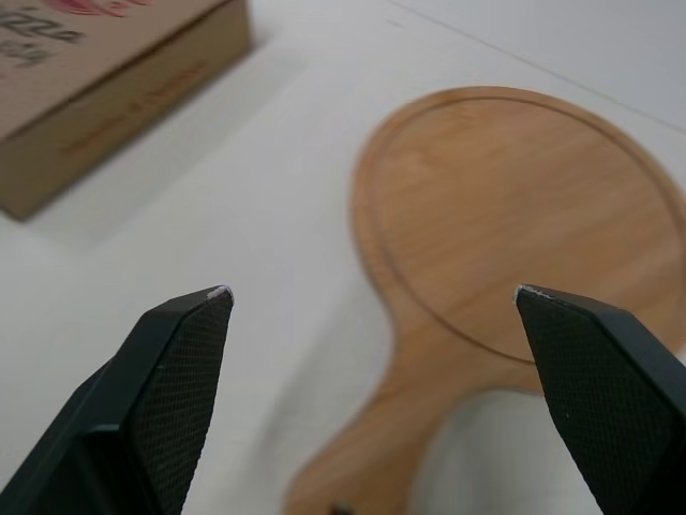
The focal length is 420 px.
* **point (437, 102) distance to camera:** 0.260 meters
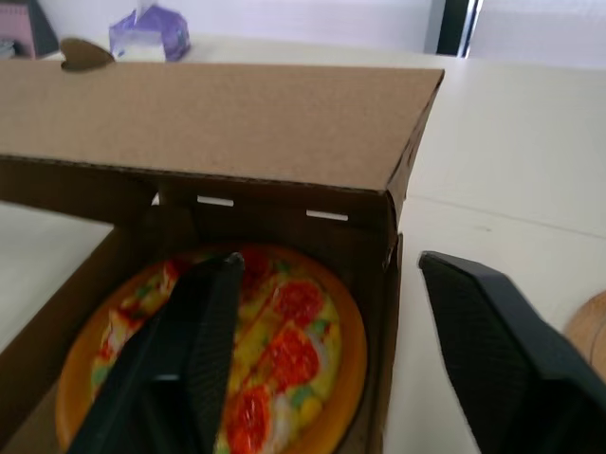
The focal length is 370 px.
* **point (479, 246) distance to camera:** 0.291 meters
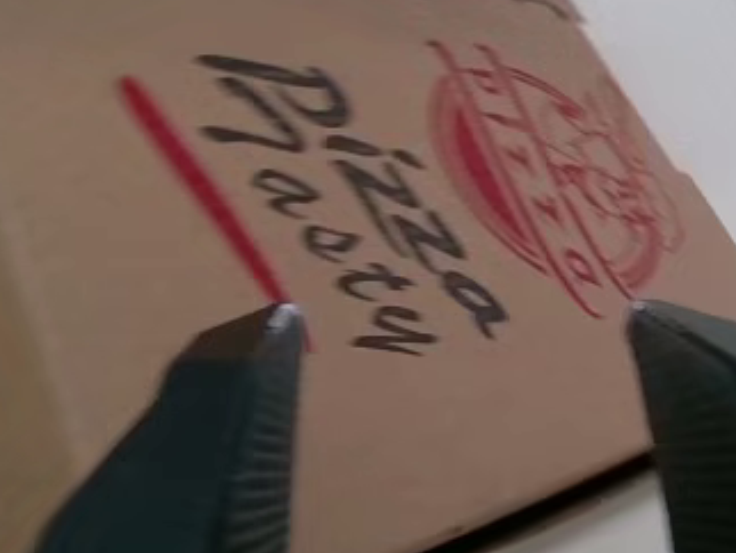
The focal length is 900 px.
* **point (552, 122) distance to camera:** 0.229 meters
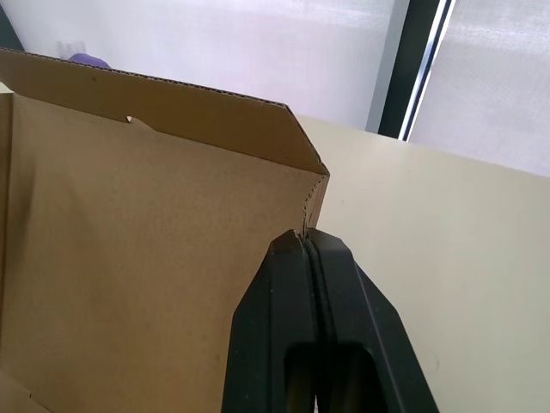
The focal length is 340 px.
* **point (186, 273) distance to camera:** 0.136 meters
